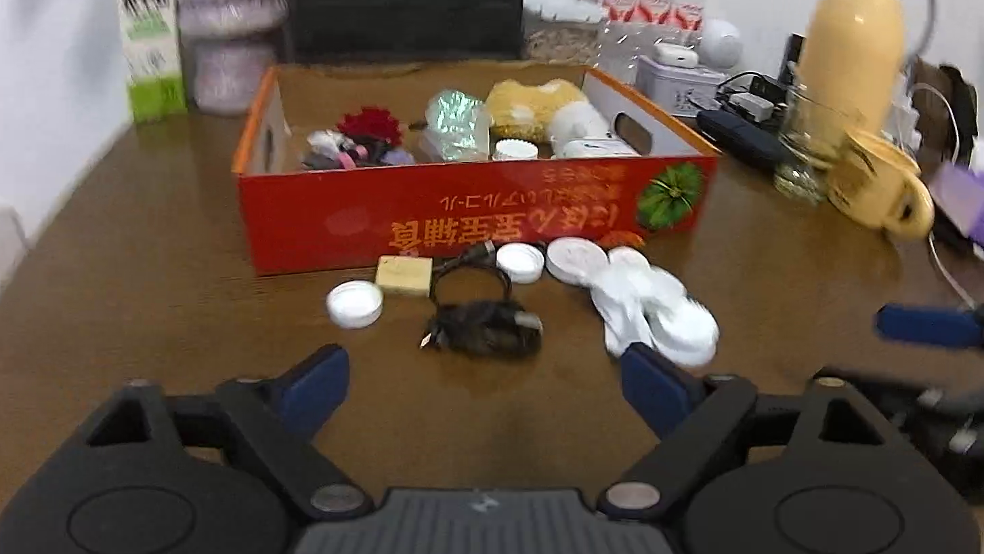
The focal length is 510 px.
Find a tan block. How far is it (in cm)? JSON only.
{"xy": [403, 277], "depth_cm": 29.0}
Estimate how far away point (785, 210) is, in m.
0.439
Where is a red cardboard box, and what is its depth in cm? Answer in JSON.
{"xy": [478, 205], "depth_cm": 30.8}
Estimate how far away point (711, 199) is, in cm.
43.9
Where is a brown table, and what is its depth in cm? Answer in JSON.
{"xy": [152, 260], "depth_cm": 29.5}
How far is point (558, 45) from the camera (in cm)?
58.5
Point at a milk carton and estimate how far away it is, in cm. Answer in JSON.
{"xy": [150, 42], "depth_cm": 46.4}
